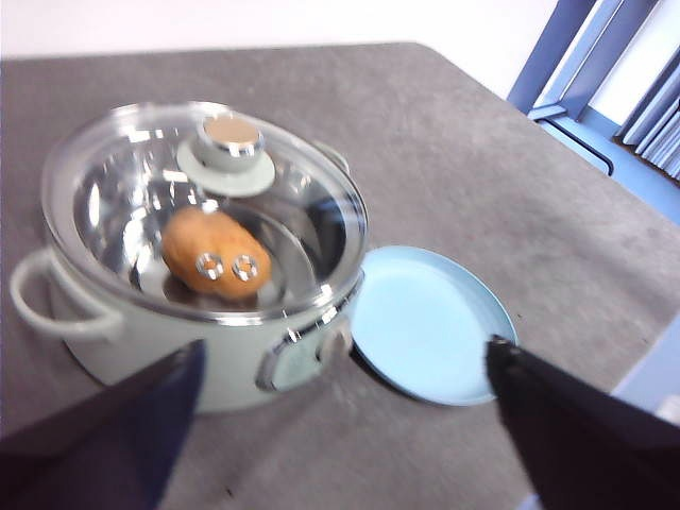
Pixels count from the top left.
<question>Distance the end effector must still advance to draw level with the potato @ (194,233)? A rough figure will do.</question>
<answer>257 millimetres</answer>
<question>You're trying to reach the blue plate @ (426,318). Move left or right?</question>
<answer>right</answer>
<question>Checking alignment with the lid @ (145,162): does the arm go left or right?</question>
<answer>left</answer>
<question>To get my fingers lined up with the potato @ (194,233), which way and how far do I move sideways? A rough figure will do.</question>
<answer>124 millimetres left</answer>
